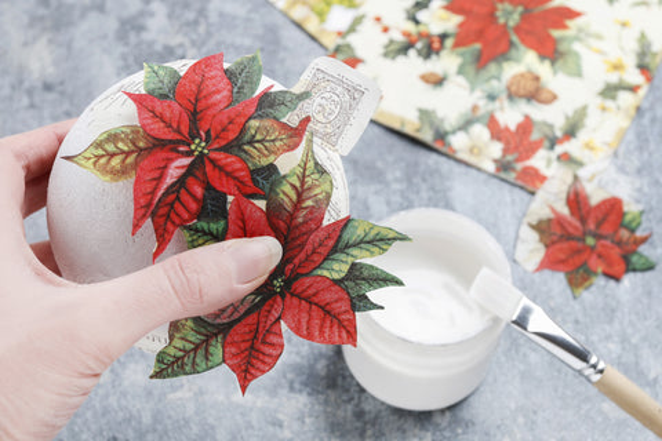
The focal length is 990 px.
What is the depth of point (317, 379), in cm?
37.7
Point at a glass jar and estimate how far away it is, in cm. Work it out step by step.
Pixel: (435, 331)
Opposite edges: (406, 408), (454, 212)
Size in the image = √((454 - 406)² + (408 - 212)²) = 202 px
Actual size ≈ 7.1 cm
Depth = focal length × actual size / size in the image = 990 × 7.1 / 202 = 34.8 cm
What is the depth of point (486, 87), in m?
0.43
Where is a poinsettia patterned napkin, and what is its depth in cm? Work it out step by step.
Pixel: (582, 230)
Opposite edges: (523, 222), (647, 239)
Size in the image = √((647 - 523)² + (239 - 222)²) = 125 px
Actual size ≈ 5.1 cm
Depth = focal length × actual size / size in the image = 990 × 5.1 / 125 = 40.4 cm
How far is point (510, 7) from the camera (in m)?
0.44
